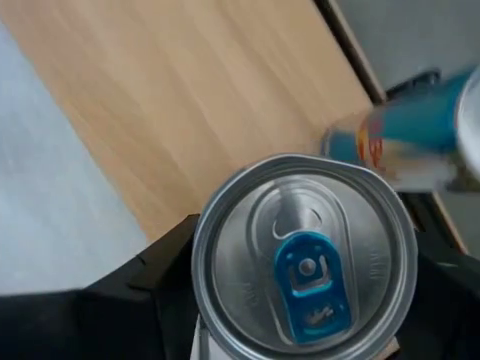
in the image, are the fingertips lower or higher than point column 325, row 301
higher
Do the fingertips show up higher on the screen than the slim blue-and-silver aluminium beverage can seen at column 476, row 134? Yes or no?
no
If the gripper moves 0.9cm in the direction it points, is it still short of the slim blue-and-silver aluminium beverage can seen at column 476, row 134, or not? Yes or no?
yes
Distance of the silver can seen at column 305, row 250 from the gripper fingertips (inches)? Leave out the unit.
1.4
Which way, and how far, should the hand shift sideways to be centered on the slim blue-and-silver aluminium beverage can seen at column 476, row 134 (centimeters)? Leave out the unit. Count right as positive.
7.0
